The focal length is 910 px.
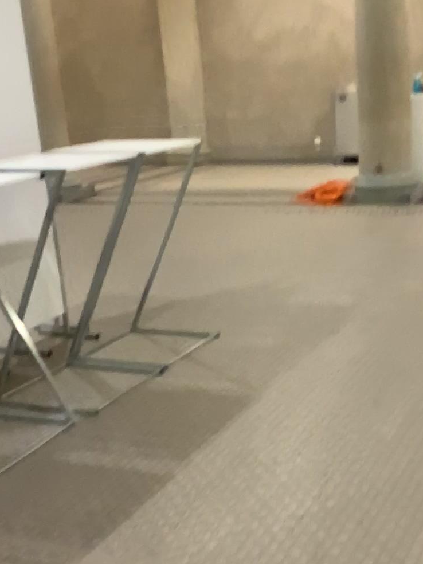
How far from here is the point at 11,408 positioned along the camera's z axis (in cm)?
423

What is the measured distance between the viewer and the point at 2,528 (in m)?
3.10

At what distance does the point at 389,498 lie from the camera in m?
3.09

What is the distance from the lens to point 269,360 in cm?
459

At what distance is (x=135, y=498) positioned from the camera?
326 cm

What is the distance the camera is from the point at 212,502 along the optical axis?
3.16 metres

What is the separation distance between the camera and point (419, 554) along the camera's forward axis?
2717 millimetres

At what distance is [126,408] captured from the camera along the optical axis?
415 centimetres

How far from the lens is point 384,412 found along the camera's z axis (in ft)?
12.7
